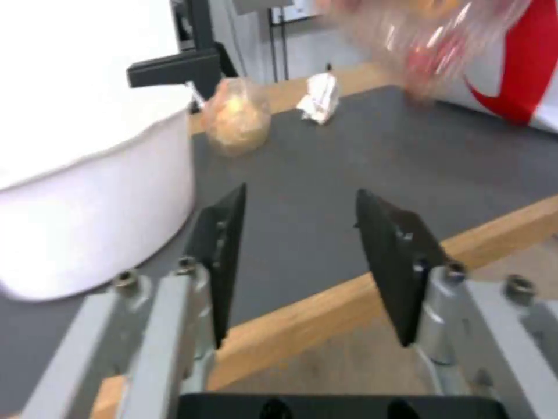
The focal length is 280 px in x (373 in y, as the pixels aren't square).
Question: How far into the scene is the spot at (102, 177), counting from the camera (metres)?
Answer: 0.193m

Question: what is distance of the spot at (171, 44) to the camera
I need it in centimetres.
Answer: 71.7cm

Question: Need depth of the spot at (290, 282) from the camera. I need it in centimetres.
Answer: 21.4cm

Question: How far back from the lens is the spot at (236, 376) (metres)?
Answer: 0.178m

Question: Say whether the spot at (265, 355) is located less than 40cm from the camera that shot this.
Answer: yes

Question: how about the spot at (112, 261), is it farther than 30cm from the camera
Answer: no

